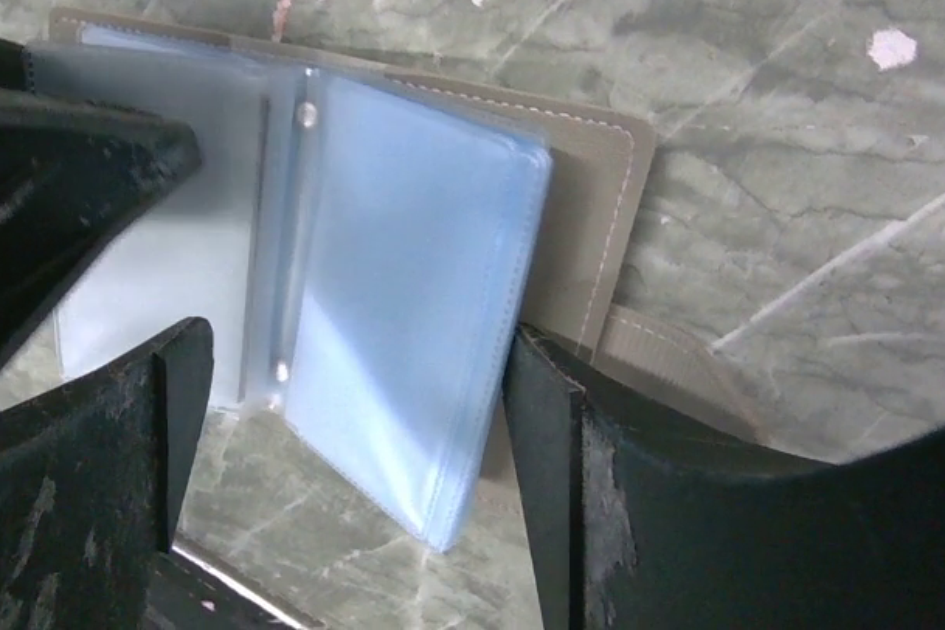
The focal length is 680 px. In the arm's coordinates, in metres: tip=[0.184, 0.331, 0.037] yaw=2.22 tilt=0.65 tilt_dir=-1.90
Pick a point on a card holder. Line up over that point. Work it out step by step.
Card holder: at (339, 242)
Where the gripper would land: (371, 323)
Offset right in the picture ≈ -0.011 m
Offset up in the picture ≈ 0.017 m
Picture right, in the arm's axes = (cos(yaw), sin(yaw)) = (cos(2.22), sin(2.22)) = (-0.605, 0.797)
Picture up, in the arm's axes = (-sin(yaw), cos(yaw)) = (-0.797, -0.605)
Move = offset right × picture right + offset up × picture up = -0.011 × (-0.605, 0.797) + 0.017 × (-0.797, -0.605) = (-0.007, -0.019) m
New position = tip + move = (0.184, 0.331) + (-0.007, -0.019) = (0.177, 0.312) m
Length of the move = √((-0.007)² + (-0.019)²) = 0.02025 m
Lined up before moving (within 0.02 m)? 0.02025 ≥ 0.02, so no
